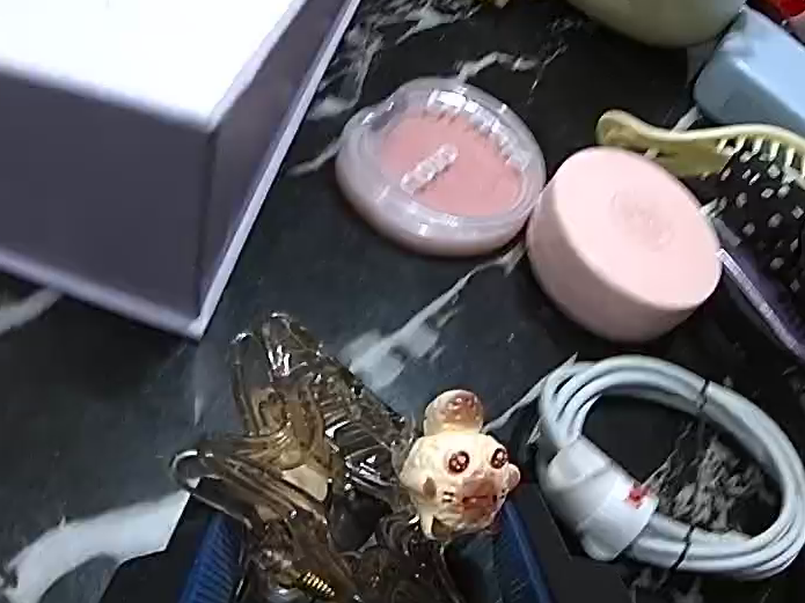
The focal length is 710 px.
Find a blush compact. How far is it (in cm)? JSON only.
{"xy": [436, 167], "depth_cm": 17.7}
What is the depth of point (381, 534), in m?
0.107
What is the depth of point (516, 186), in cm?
18.1
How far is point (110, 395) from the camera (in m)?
0.136
